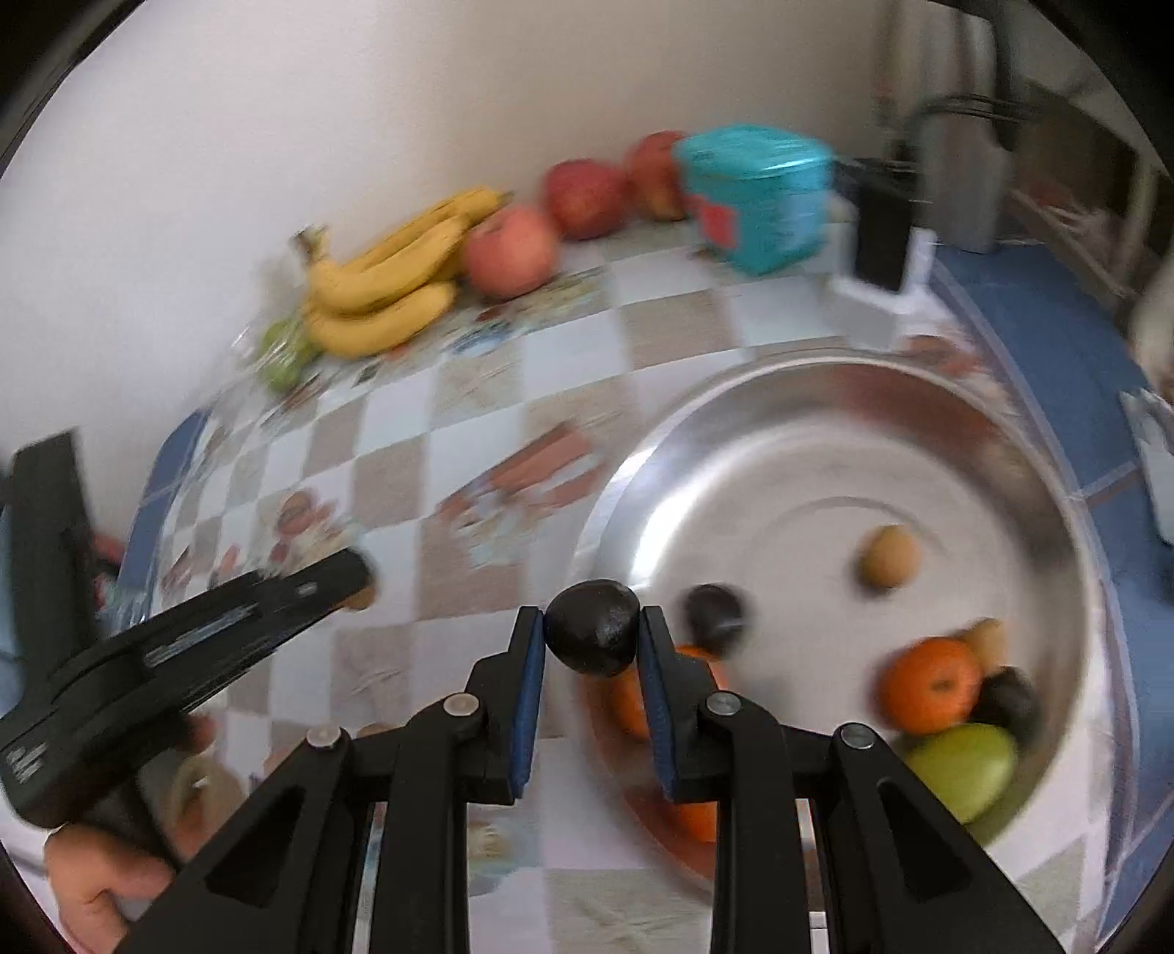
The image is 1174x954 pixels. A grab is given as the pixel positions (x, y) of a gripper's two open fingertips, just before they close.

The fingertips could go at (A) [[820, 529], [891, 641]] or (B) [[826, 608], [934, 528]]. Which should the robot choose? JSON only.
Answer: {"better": "B", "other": "slips"}

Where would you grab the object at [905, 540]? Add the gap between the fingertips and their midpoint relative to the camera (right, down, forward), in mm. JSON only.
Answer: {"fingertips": [[849, 526], [919, 605]], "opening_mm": 47, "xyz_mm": [125, 25, 157]}

